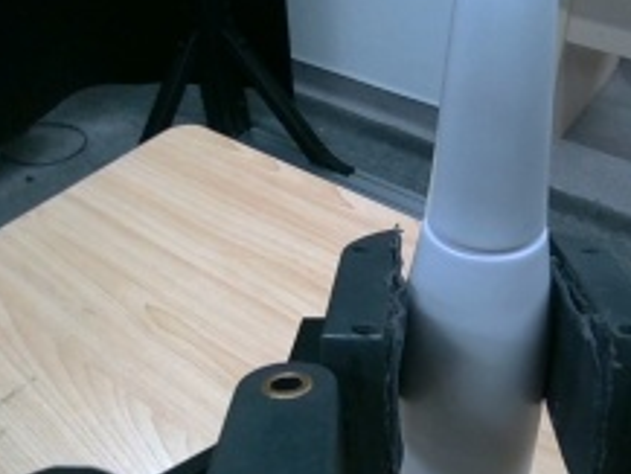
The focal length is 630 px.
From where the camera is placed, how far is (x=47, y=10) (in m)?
1.469

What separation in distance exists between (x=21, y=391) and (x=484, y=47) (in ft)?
1.356

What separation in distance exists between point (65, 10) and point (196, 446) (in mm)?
1369

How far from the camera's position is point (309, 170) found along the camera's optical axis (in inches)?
60.97

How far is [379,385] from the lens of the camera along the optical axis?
0.075 m

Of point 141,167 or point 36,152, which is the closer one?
point 141,167

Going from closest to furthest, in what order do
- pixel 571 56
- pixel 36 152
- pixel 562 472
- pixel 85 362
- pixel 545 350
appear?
pixel 545 350 < pixel 562 472 < pixel 85 362 < pixel 571 56 < pixel 36 152

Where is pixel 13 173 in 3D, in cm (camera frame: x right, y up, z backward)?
(-72.2, 15.5, -166.9)

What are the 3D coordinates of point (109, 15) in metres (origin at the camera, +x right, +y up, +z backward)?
(-0.477, 0.522, -1.589)

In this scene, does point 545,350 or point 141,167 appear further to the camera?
point 141,167

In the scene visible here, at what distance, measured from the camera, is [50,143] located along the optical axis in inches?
68.83

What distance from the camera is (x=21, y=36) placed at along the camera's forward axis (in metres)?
1.456

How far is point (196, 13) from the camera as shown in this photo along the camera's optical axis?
1.428 metres

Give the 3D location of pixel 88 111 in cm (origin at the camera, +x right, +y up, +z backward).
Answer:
(-60.6, 34.2, -184.6)

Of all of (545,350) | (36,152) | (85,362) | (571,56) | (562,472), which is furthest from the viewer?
(36,152)

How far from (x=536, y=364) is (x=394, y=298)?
0.024 m

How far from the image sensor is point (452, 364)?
86 millimetres

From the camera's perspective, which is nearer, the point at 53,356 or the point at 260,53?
the point at 53,356

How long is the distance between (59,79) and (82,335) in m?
1.269

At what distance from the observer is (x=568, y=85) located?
144.8 cm

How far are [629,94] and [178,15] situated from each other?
1.243m

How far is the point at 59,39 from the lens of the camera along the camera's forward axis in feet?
4.983

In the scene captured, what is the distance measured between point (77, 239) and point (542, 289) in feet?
1.586
